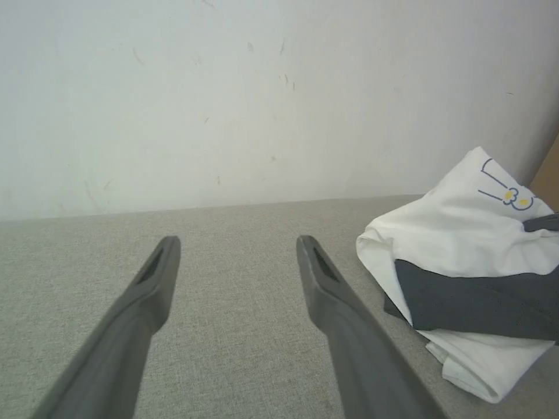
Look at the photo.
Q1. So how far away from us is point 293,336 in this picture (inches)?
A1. From the lens, point 293,336 is about 9.9 in away.

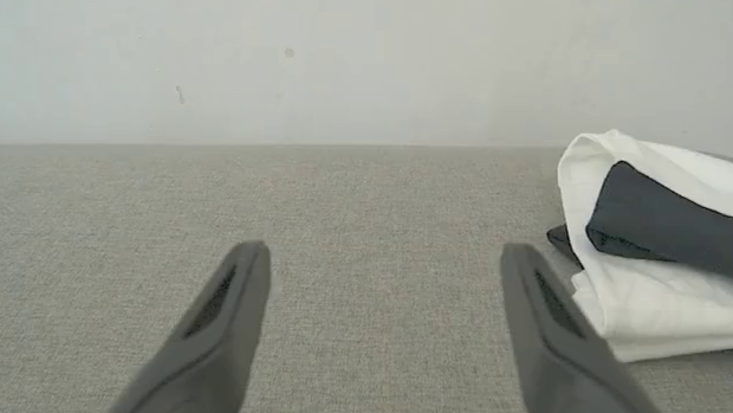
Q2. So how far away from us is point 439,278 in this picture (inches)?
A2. From the lens, point 439,278 is about 12.5 in away.

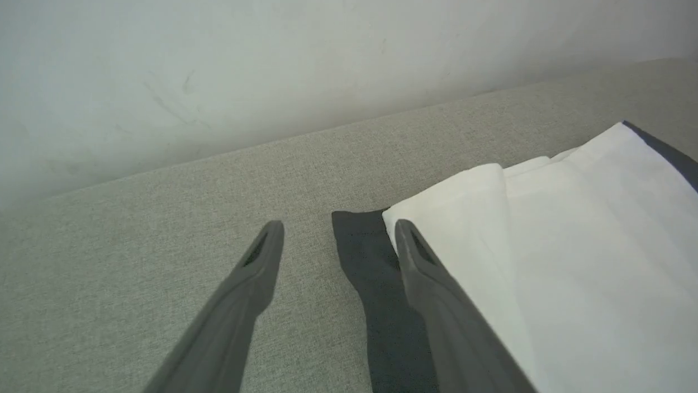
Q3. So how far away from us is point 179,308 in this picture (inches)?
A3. From the lens, point 179,308 is about 7.3 in away.

